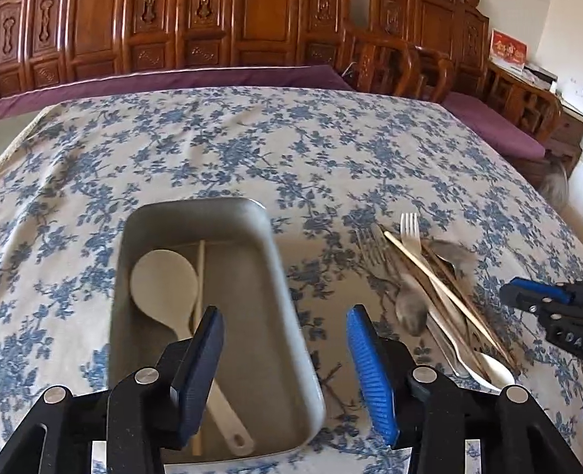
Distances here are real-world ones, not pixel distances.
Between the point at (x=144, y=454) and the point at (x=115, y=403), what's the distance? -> about 1.8 cm
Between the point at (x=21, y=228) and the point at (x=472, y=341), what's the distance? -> about 49.6 cm
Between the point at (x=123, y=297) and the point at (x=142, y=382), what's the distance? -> about 16.7 cm
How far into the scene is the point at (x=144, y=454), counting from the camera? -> about 4.9 cm
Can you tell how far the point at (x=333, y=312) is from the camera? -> about 27.4 cm
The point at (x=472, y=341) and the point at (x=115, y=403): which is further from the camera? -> the point at (x=472, y=341)
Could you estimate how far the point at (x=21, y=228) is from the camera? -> about 28.1 cm
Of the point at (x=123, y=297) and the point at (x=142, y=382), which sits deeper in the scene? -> the point at (x=123, y=297)
